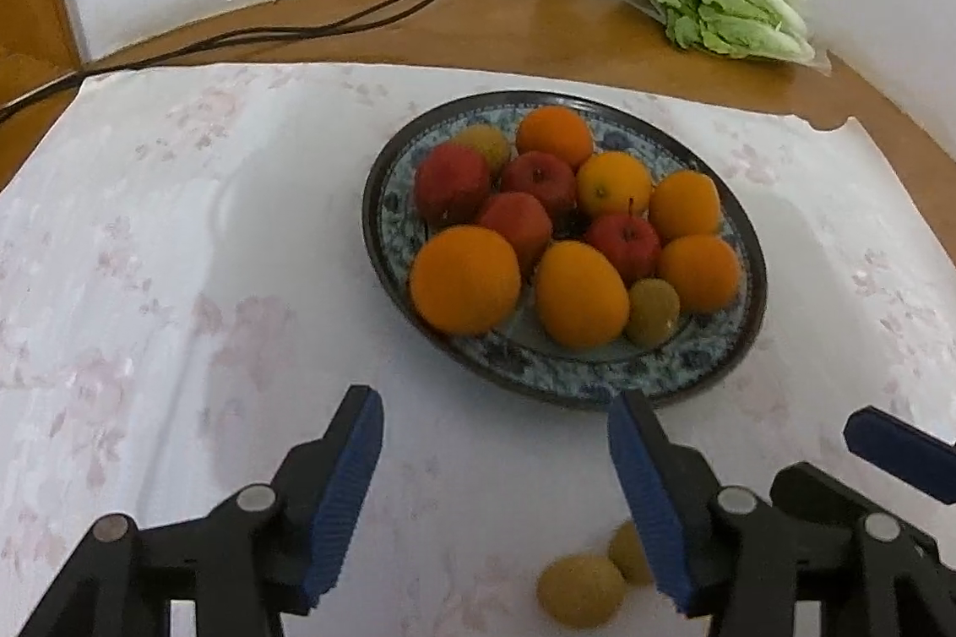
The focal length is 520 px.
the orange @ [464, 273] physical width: 3.5cm
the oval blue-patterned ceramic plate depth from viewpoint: 17.6cm
